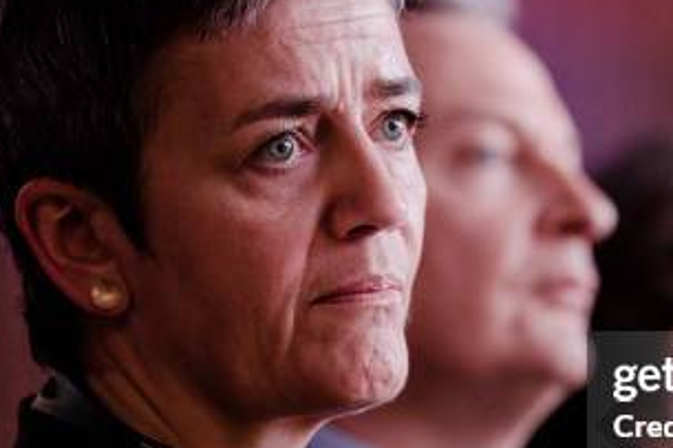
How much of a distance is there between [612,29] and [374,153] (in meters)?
1.27

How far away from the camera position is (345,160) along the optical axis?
2.98 metres

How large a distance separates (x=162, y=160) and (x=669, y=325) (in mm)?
1503

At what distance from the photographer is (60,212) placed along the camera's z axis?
9.43ft

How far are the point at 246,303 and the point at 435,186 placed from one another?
1113mm

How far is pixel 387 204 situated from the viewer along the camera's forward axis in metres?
2.97

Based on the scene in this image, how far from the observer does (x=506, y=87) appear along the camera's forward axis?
4.10 m

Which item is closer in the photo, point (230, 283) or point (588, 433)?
point (230, 283)

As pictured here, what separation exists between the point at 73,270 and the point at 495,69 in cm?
128

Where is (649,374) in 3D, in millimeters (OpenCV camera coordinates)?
(406, 194, 4197)

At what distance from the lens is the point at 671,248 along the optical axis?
4263mm

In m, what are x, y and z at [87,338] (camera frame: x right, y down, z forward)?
(-0.23, 0.10, 2.96)

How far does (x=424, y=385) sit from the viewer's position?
13.3 ft

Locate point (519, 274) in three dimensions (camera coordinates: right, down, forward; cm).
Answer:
(23, 6, 409)

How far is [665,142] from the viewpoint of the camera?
4206 millimetres

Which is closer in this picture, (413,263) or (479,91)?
(413,263)

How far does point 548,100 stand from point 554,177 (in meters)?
0.10

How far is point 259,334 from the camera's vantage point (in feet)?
9.71

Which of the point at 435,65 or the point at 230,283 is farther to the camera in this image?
the point at 435,65

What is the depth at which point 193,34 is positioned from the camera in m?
2.84

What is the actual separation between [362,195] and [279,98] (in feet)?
0.41
